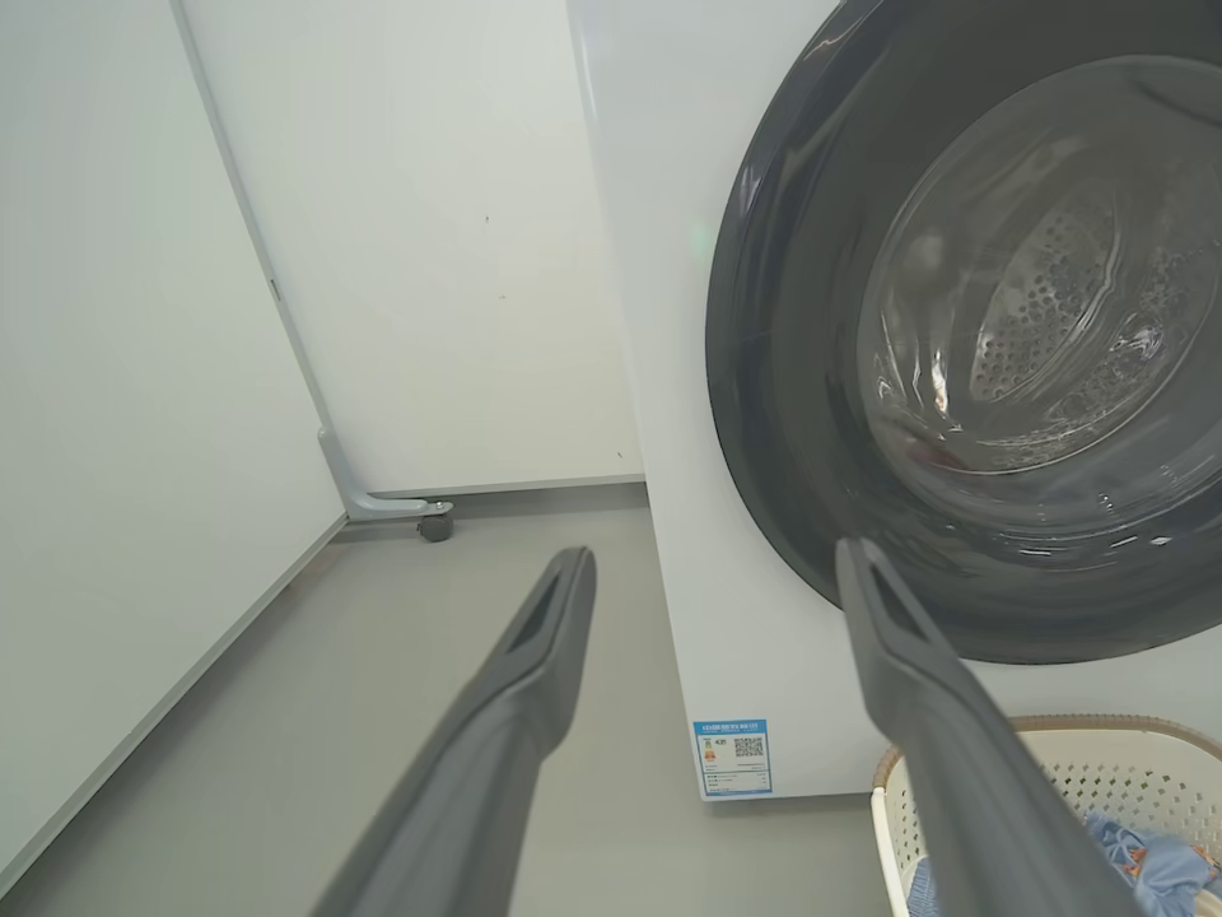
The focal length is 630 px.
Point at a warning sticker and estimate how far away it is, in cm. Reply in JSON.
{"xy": [732, 740], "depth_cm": 58.9}
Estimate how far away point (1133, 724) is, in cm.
52.7
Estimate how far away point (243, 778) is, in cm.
72.6
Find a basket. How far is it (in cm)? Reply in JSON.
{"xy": [1134, 768], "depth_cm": 53.8}
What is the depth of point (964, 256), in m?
0.419
